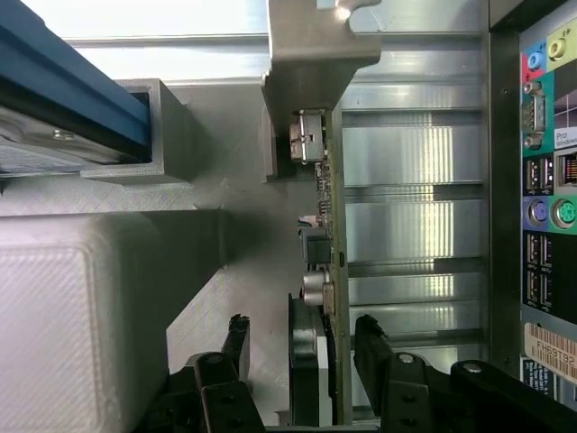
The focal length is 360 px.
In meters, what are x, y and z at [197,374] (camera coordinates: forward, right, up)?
(0.095, -0.024, -0.042)

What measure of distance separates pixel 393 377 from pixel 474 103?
15.8 centimetres

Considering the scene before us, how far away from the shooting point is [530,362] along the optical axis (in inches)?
6.92

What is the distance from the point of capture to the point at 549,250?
15.6 centimetres

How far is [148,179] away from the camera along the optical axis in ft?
0.509

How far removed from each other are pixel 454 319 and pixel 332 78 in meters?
0.168

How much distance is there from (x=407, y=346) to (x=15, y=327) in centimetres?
19.0

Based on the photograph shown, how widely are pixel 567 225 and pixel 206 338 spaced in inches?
6.82

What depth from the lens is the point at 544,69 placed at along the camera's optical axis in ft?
0.508

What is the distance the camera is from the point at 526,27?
163 mm

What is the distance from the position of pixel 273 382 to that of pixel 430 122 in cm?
16.0

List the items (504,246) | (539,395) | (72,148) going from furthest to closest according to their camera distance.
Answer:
(504,246), (72,148), (539,395)

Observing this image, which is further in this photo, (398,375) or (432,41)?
(432,41)

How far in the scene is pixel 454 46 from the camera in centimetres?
18.6

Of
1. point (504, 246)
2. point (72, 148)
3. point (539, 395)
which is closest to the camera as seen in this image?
point (539, 395)

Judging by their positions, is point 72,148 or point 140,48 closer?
point 72,148

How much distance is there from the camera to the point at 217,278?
0.182 m

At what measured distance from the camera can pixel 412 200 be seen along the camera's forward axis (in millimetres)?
190

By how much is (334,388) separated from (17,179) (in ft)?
0.585

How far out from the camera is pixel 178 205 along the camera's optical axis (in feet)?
0.593

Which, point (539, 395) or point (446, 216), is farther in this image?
point (446, 216)

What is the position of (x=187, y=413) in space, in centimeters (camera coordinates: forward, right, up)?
(9.2, -2.6, -5.0)

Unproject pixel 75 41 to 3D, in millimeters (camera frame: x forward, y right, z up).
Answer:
(181, -109, 92)
